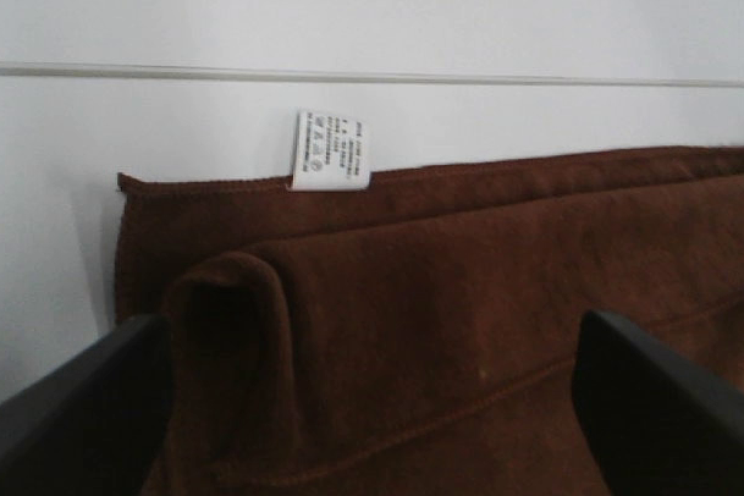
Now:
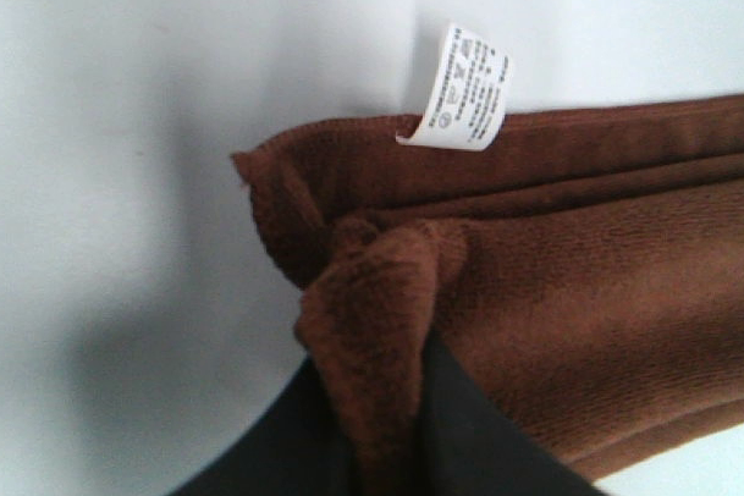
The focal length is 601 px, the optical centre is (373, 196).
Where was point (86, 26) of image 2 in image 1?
out of view
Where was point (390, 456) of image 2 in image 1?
moved
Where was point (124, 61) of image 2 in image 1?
out of view
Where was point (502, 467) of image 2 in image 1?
on the gripper
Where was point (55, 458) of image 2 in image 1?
out of view
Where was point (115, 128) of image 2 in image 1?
out of view
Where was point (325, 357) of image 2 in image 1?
on the gripper
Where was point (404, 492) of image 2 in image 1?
on the gripper
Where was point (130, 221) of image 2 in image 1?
out of view
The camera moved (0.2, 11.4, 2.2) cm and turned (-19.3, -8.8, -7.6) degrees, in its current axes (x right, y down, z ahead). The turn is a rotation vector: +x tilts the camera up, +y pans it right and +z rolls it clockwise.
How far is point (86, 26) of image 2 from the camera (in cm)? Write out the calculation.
In image 1: out of view, so can't triangulate
Depth by eye ≈ 15.1 cm
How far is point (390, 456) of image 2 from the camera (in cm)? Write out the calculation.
In image 1: it moved, so can't triangulate
Depth by eye ≈ 8.4 cm
